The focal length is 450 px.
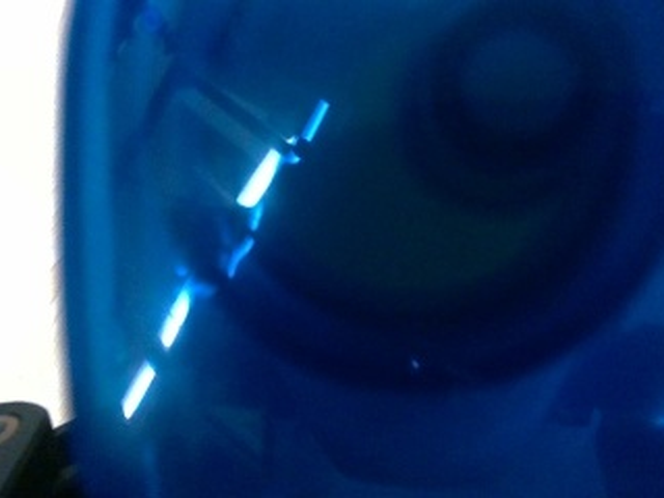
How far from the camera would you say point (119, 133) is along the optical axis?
0.718ft

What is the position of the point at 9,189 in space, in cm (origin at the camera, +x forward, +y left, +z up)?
(21.9, 14.8, 2.7)

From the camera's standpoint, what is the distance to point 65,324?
21.2cm

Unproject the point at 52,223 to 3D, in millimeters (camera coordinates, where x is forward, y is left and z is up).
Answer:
(214, 126, 12)

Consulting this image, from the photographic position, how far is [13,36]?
22.2 cm

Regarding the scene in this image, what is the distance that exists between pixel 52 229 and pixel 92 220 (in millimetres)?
16

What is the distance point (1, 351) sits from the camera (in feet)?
0.71

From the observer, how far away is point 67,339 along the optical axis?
212 mm

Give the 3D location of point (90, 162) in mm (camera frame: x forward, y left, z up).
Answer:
(218, 111, 40)

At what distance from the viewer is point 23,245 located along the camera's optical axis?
216mm

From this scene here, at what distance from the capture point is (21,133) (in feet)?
0.72

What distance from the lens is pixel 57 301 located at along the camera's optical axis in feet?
0.70

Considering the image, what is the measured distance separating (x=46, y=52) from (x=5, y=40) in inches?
0.88

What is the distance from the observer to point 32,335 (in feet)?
0.70
